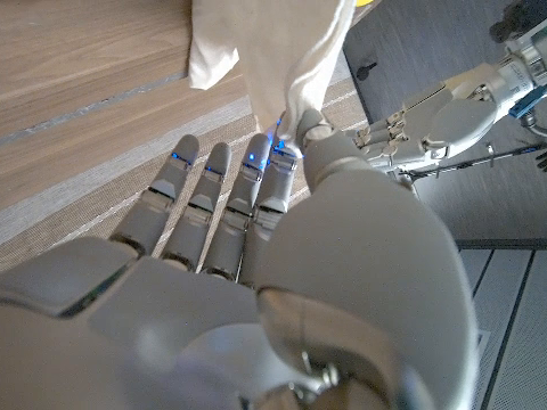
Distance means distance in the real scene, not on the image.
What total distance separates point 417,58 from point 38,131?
6.700 ft

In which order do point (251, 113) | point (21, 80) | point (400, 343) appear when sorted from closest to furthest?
point (400, 343) < point (21, 80) < point (251, 113)

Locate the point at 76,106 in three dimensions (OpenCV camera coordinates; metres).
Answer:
(-0.236, -0.109, 0.283)

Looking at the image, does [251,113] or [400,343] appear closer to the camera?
[400,343]

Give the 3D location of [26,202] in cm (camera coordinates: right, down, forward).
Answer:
(-48.0, -0.5, 44.4)

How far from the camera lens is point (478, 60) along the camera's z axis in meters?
1.587

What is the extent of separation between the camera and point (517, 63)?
0.893 feet

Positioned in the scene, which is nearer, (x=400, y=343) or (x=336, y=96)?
(x=400, y=343)

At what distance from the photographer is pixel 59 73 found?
0.222m

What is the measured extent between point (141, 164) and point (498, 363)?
1787mm

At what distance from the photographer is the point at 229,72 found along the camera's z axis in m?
0.503

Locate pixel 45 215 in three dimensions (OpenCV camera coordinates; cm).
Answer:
(-45.5, 2.0, 45.7)

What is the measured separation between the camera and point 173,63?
0.335 meters

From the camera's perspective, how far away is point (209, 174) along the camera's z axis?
0.460 ft

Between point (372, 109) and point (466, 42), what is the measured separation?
611 mm

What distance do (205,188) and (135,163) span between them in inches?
20.63

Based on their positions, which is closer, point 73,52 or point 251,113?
point 73,52

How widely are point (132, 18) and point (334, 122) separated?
837 millimetres

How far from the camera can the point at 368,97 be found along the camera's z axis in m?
2.041

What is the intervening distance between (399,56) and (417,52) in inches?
4.13

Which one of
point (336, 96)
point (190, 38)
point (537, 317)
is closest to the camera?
point (190, 38)

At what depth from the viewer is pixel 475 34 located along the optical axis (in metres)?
1.550

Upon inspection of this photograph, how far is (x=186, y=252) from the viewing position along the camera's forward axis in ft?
0.344
